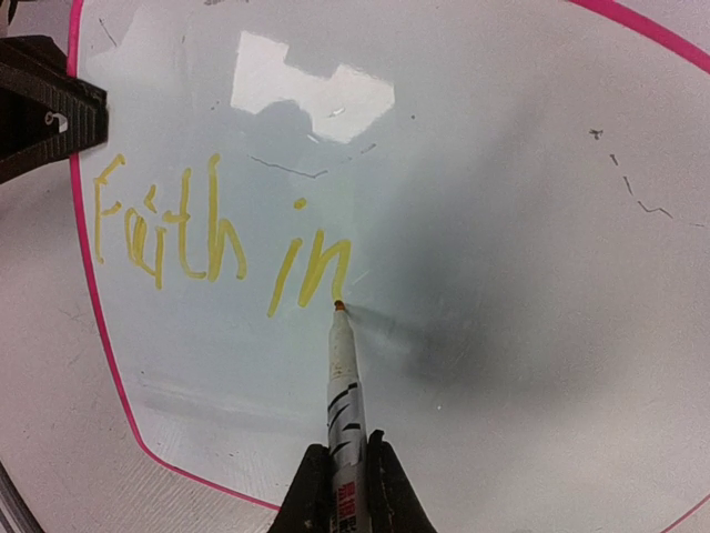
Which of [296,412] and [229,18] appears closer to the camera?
[229,18]

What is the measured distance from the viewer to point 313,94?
9.9 centimetres

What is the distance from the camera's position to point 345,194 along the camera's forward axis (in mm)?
112

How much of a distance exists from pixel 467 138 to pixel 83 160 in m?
0.14

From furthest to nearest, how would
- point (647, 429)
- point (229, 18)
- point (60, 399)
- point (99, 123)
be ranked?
point (60, 399) → point (647, 429) → point (99, 123) → point (229, 18)

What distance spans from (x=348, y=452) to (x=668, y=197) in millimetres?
123

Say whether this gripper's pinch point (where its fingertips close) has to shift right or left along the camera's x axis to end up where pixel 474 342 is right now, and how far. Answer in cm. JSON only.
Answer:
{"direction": "right", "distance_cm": 4.3}

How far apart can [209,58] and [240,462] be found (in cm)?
20.5

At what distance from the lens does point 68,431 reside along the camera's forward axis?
257 mm

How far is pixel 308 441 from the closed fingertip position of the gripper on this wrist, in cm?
9.0

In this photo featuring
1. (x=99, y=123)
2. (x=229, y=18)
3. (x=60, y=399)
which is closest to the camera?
(x=229, y=18)

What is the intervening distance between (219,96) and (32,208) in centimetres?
45.2

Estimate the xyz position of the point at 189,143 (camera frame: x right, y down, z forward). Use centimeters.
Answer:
(-5.1, -4.1, 11.2)

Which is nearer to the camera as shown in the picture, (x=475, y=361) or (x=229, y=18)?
(x=229, y=18)

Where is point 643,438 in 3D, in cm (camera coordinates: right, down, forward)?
(15.2, 8.6, 14.2)

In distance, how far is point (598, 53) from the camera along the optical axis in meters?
0.08

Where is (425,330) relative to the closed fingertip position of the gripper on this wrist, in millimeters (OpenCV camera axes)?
(25, -30, 37)

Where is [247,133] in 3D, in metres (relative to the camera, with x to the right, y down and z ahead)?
(-0.030, -0.041, 0.108)

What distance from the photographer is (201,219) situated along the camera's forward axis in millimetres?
125

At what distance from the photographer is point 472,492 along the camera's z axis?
178 mm

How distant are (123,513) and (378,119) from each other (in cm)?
33.2

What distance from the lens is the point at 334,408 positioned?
0.319 ft

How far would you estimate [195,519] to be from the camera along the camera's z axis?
236 mm

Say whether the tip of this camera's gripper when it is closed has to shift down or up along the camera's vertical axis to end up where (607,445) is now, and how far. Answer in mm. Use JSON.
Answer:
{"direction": "down", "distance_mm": 37}

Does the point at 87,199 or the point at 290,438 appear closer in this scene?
the point at 87,199

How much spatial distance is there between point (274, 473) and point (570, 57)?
0.23 meters

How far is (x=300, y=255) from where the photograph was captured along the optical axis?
0.411ft
